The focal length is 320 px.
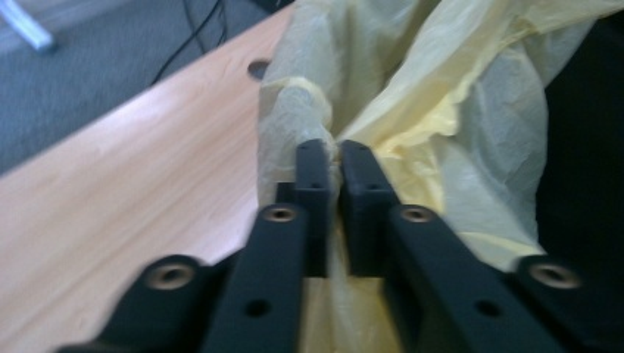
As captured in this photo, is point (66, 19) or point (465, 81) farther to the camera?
point (66, 19)

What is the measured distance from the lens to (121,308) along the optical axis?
0.055 metres

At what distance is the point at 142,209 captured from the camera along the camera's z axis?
376 millimetres

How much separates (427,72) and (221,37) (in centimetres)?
147.1

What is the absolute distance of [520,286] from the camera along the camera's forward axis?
0.061m

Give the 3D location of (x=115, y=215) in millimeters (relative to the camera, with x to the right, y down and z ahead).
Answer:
(-228, 45, 368)

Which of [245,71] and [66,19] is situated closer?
[245,71]

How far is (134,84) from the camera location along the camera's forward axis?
124.2 cm

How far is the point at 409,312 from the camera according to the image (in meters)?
0.074

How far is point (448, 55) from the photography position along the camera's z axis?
0.179m

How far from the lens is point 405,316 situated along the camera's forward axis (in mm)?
73

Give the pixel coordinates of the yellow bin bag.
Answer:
[455, 111]

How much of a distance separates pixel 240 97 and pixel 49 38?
1.269 m

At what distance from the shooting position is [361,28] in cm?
21.1

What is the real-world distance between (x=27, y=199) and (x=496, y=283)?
0.472 m

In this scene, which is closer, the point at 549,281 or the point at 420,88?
the point at 549,281

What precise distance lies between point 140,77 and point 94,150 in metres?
1.020

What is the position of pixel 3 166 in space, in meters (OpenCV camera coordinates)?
(-0.980, -0.031, 1.009)
